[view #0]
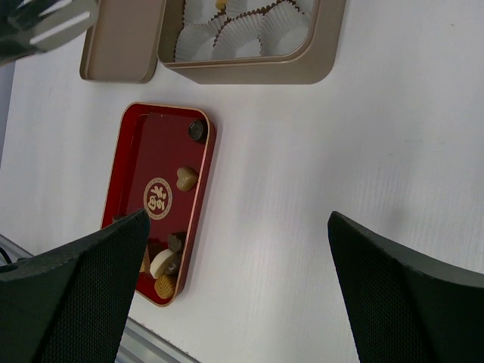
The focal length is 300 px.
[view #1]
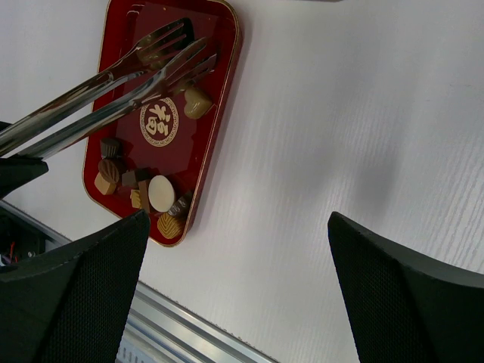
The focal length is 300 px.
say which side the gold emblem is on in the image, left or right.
left

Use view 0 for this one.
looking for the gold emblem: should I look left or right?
left

